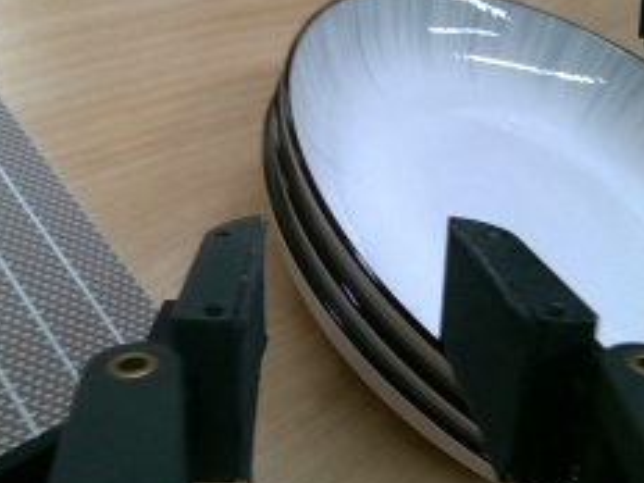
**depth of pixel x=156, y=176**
17.9 cm.

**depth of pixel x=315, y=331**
16.3 cm.

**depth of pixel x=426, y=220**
17.9 cm.

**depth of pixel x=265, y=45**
24.3 cm.

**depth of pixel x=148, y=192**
17.4 cm.

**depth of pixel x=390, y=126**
19.3 cm.

